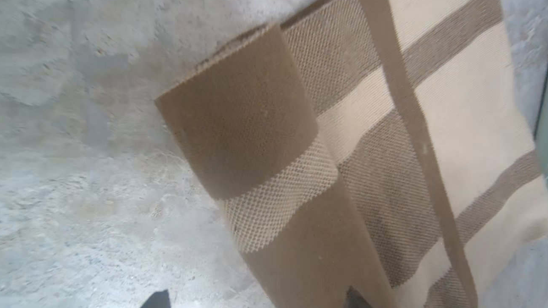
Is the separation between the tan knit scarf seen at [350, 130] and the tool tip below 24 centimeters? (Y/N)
Y

